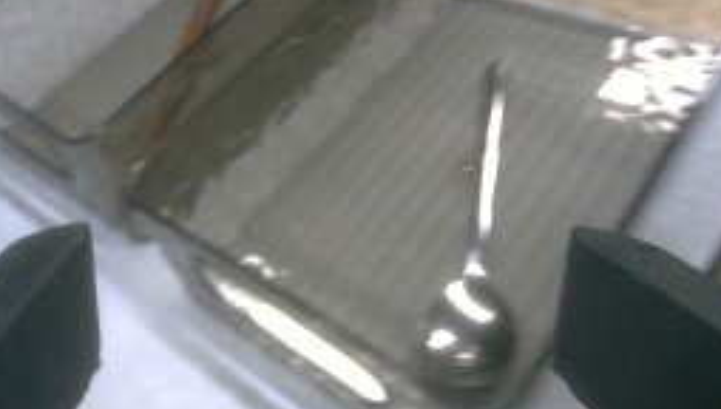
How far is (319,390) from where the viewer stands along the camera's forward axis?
0.804ft

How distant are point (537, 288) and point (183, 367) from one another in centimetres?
15.2

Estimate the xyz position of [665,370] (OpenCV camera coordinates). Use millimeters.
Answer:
(37, 20, 81)

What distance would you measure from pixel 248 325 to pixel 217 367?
3.1 cm

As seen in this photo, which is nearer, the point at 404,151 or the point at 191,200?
the point at 191,200

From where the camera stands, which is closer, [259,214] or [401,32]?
[259,214]

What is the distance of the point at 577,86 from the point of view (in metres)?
0.34

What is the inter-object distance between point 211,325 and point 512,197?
0.15 meters

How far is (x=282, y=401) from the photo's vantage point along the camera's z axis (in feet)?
0.80

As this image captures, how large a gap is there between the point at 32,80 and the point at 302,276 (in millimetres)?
225

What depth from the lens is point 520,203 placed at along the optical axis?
0.961 feet

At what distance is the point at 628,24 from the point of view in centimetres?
35.6

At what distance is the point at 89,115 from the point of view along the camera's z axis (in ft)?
1.17

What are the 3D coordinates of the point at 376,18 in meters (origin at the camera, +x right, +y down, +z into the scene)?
(0.007, -0.095, 0.323)

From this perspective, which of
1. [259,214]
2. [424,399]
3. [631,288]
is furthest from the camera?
[259,214]

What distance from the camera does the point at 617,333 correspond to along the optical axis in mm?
88

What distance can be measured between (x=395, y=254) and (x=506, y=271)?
0.05 metres

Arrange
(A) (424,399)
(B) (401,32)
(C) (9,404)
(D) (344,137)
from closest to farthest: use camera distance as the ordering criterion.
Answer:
(C) (9,404) < (A) (424,399) < (D) (344,137) < (B) (401,32)

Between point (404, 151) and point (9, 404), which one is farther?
point (404, 151)

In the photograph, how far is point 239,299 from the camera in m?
0.23

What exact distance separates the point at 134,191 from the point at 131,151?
0.04 meters

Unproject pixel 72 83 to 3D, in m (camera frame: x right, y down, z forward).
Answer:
(-0.186, -0.078, 0.378)

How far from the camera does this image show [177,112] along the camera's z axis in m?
0.27
